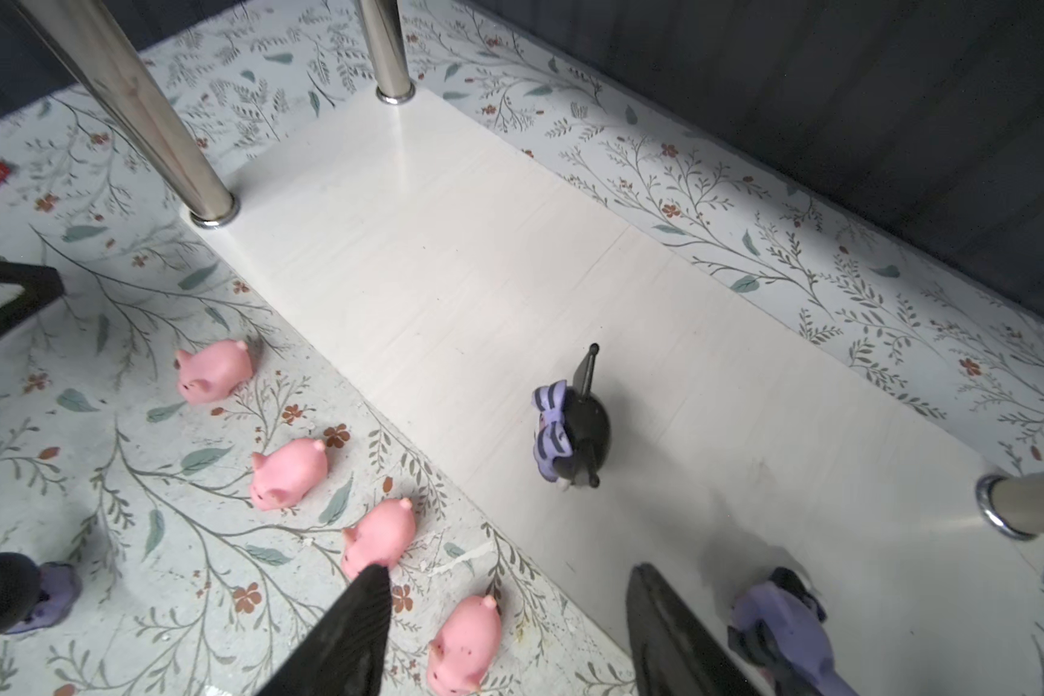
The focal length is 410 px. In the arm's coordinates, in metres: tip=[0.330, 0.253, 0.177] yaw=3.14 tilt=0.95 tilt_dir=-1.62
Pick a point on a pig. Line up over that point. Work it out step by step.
Pig: pixel (462, 650)
Where the gripper would land: (489, 582)
Offset right in the picture ≈ -0.014 m
Offset up in the picture ≈ -0.029 m
Picture right, in the arm's axes = (cos(yaw), sin(yaw)) = (cos(3.14), sin(3.14)) = (-1.000, 0.002)
Picture up, in the arm's axes = (-sin(yaw), cos(yaw)) = (-0.002, -1.000)
Move = offset right × picture right + offset up × picture up = -0.014 × (-1.000, 0.002) + (-0.029) × (-0.002, -1.000) = (0.014, 0.029) m
Target = tip + move = (0.330, 0.253) + (0.014, 0.029) = (0.344, 0.282) m
Distance to move = √(0.014² + 0.029²) = 0.032 m
Lined up before the move (within 0.02 m)? 0.032 ≥ 0.02, so no
